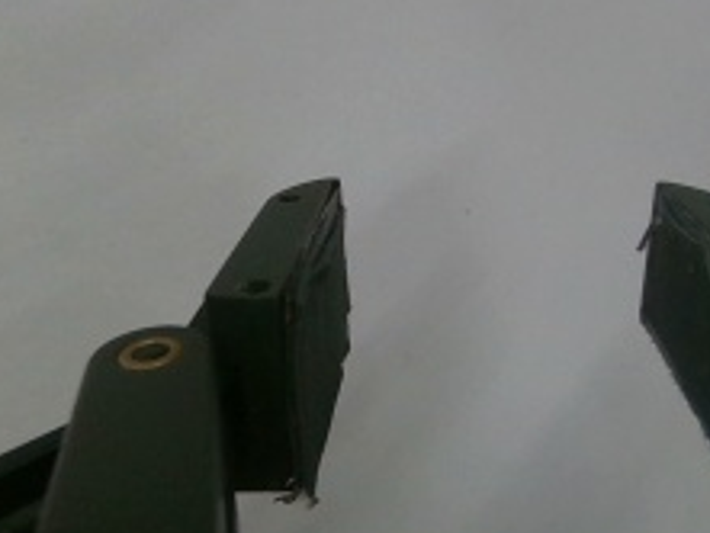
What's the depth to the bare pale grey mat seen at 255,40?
17.2 centimetres
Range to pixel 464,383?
15.1 centimetres
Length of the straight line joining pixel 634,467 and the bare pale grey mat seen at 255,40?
13.3 centimetres
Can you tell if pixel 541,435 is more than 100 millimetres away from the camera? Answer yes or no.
yes
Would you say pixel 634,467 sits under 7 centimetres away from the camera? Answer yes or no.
no
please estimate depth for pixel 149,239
15.5 centimetres
